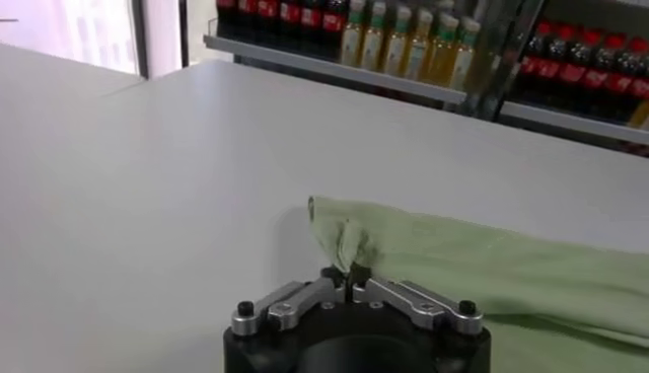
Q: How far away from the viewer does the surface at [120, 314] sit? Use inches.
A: 7.4 inches
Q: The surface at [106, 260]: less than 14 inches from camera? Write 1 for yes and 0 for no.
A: 1
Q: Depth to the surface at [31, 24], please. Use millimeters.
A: 1849 millimeters
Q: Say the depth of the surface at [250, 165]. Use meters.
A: 0.342 meters
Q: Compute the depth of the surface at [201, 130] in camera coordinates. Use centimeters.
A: 38.5 centimeters
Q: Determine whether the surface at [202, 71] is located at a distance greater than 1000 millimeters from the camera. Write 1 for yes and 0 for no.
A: 0
